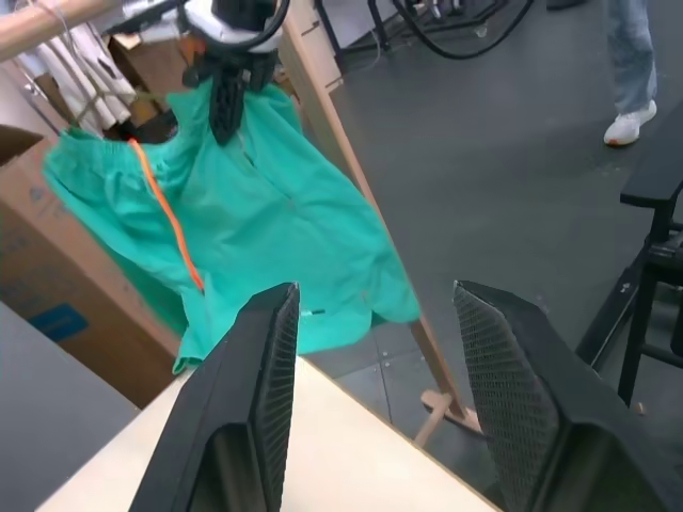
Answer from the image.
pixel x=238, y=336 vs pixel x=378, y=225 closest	pixel x=238, y=336
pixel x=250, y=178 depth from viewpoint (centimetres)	38.1
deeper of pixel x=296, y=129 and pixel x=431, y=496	pixel x=296, y=129
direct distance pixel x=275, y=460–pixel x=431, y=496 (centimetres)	21.8
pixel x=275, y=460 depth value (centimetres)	7.1
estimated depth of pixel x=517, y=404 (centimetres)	7.0
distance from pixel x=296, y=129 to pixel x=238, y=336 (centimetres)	33.1
